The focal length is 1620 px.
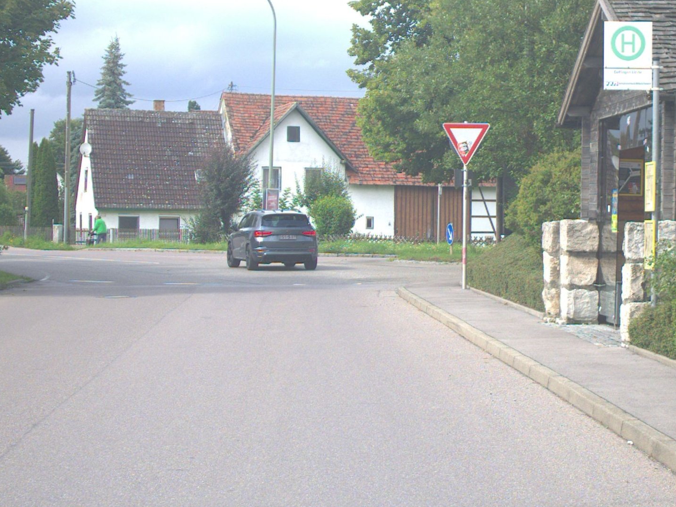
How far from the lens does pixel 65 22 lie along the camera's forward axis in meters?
33.0

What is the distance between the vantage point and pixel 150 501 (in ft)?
28.1

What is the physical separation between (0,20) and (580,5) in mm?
10950

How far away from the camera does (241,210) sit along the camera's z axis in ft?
229

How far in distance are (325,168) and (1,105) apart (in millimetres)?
41172

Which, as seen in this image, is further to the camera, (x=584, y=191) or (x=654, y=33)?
(x=584, y=191)

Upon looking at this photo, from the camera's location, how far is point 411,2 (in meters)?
47.0

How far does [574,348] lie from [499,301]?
851 cm

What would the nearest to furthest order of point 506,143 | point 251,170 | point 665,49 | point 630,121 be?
point 665,49, point 630,121, point 506,143, point 251,170

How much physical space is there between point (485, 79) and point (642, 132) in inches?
425

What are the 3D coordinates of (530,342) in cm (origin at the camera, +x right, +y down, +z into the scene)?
(209, 96, 1762)

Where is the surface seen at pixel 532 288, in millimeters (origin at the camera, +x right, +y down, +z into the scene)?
(2853, 501, 23816)

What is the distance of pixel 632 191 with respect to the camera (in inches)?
814

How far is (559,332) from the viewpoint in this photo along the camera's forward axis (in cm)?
1877

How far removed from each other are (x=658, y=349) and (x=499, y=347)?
2.75m

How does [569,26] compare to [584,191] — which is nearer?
[584,191]

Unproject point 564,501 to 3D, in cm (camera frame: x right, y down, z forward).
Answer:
(121, 132, 869)

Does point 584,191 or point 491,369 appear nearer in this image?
point 491,369

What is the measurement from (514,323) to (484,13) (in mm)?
10947

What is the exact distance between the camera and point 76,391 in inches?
555

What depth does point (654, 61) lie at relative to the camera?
50.7 feet

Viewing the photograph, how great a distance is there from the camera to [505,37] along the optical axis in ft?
98.6

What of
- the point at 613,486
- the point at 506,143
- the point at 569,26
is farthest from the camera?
the point at 506,143
